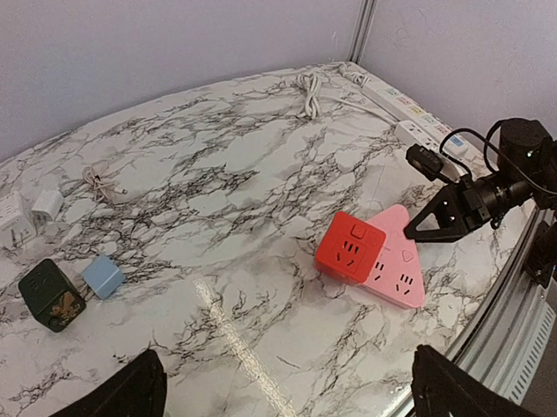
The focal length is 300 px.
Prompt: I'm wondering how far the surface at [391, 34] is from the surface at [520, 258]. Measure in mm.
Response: 711 mm

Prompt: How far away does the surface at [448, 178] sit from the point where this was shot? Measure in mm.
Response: 359 mm

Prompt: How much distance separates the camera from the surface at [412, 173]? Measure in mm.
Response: 527 mm

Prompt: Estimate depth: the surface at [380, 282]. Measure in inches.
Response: 13.1 in

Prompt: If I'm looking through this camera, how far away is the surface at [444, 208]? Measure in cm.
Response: 33.4 cm

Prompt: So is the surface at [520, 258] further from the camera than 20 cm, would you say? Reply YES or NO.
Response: YES

